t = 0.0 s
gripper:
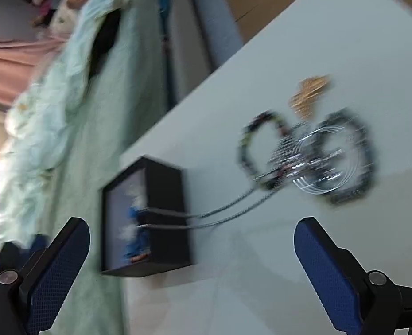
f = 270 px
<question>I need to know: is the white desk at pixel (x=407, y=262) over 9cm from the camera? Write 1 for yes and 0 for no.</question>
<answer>1</answer>
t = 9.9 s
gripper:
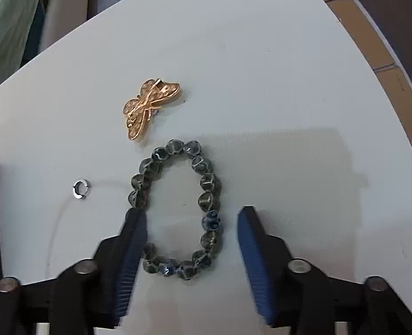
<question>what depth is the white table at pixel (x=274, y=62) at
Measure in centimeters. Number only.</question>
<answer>13.6</answer>
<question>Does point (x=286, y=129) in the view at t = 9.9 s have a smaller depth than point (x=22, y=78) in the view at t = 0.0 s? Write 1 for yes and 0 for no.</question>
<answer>1</answer>
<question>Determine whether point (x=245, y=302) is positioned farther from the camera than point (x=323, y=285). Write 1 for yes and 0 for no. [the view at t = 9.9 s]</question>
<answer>1</answer>
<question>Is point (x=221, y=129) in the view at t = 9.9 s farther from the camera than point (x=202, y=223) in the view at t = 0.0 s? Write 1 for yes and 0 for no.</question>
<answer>0</answer>
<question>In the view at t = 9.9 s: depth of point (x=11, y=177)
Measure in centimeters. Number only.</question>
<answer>18.7</answer>
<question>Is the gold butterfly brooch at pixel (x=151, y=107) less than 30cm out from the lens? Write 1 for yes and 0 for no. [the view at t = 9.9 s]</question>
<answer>1</answer>
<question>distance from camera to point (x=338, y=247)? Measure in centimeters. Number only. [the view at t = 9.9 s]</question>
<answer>10.8</answer>
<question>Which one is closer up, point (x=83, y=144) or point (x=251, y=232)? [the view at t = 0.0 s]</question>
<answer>point (x=251, y=232)</answer>
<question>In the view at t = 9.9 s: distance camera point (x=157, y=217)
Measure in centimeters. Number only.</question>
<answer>14.0</answer>
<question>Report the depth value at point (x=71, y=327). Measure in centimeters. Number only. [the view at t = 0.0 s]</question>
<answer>43.1</answer>
